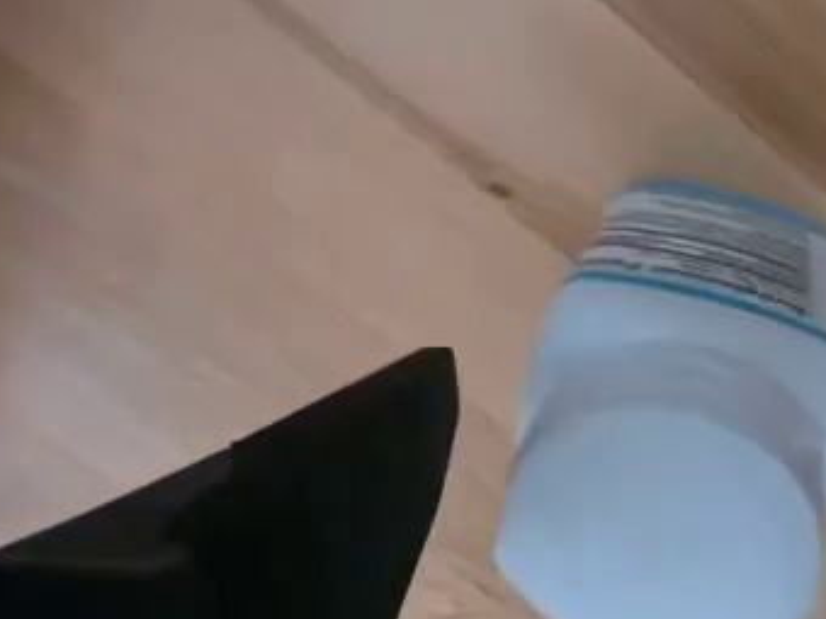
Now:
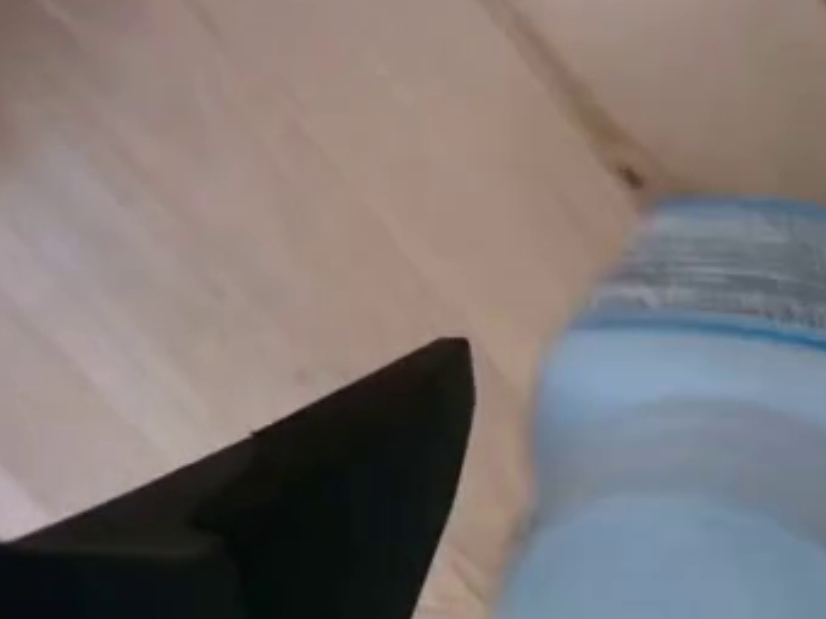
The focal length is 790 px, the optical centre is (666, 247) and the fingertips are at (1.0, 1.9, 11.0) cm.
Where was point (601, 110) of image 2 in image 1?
[462, 139]
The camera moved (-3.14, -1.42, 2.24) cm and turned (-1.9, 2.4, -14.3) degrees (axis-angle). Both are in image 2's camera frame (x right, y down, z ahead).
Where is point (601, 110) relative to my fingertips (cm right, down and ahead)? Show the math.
In image 1: (462, 139)
Lens distortion: small
Corrected for the turn = (462, 139) rotated by (1.9, -2.4, 14.3) degrees = (462, 59)
Disparity in x = 462 - 601 = -139 px
Pixels from centre = 462 - 666 = -204 px
Depth = (focal length * move right - pixels from centre * move ahead) / disparity = (790 * (-3.14) - (-204) * 2.24) / (-139) = (-2480.6 - (-456.96)) / (-139) = -2023.64 / (-139) = 14.6 cm
Right of the camera = (x - centre x) * depth / focal length = (601 - 666) * 14.6 / 790 = -1.2 cm
Down from the camera = (y - centre y) * depth / focal length = (110 - 247) * 14.6 / 790 = -2.5 cm
Offset = (right, down, depth) - fingertips = (-1.2, -2.5, 14.6) - (1.0, 1.9, 11.0) = (-2.2, -4.4, 3.6) cm
Is that point where the fingertips would close? no
